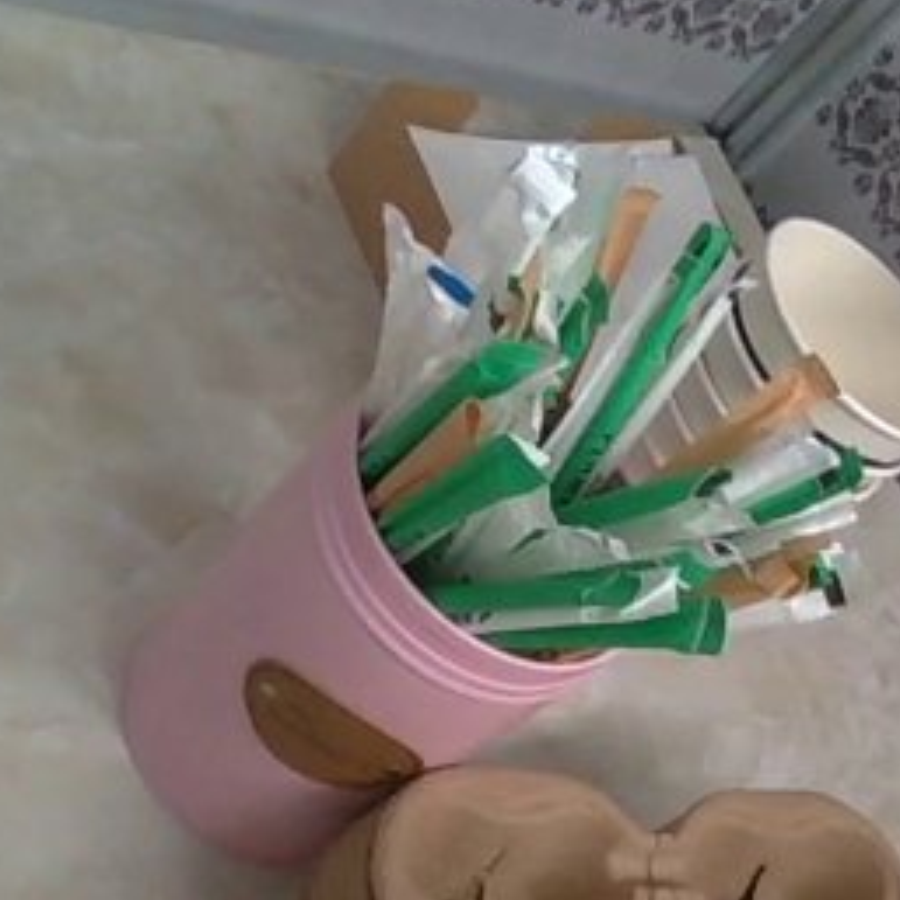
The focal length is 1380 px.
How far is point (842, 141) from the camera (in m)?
0.934
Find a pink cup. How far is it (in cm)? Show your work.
Pixel: (306, 677)
Edge pixels: (215, 566), (422, 770)
Apparent size = √((422 - 215)² + (770 - 566)²) = 291 px
Physical size ≈ 8.7 cm
Depth = focal length · physical size / apparent size = 1380 · 8.7 / 291 = 41.3 cm
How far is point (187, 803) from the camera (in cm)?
44.5
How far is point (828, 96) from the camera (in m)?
0.933
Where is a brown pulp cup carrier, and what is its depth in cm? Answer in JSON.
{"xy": [478, 870], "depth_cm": 43.6}
